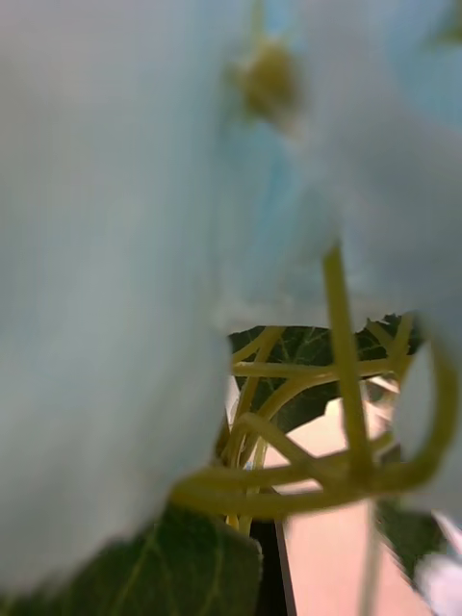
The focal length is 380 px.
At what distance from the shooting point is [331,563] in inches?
12.52

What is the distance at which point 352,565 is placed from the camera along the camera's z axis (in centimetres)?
30.3

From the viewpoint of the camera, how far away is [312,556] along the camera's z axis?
335mm

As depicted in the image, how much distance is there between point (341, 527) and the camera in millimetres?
321

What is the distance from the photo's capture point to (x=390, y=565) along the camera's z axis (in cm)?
28.0

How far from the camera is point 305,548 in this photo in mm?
343

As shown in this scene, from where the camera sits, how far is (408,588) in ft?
0.873
